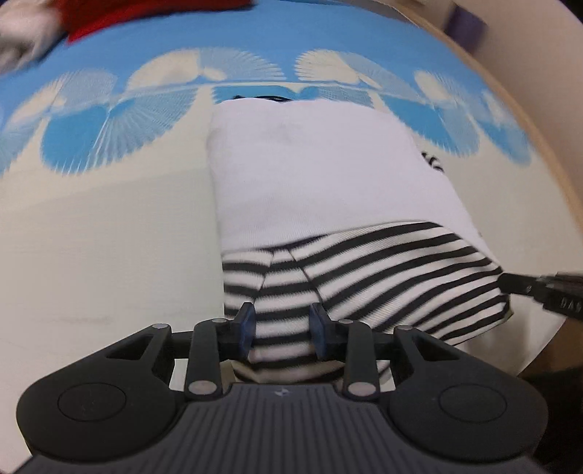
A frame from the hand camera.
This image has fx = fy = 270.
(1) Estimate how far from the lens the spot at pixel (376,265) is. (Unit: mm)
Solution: Somewhere near 163mm.
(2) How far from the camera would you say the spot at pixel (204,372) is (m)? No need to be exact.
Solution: 0.07m or so.
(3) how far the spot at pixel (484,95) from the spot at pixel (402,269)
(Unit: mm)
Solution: I'd say 853mm.
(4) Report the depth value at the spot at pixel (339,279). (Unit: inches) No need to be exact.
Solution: Depth: 6in.
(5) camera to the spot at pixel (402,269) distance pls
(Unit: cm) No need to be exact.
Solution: I'd estimate 17cm.
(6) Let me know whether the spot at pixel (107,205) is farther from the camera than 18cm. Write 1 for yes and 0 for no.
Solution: 1
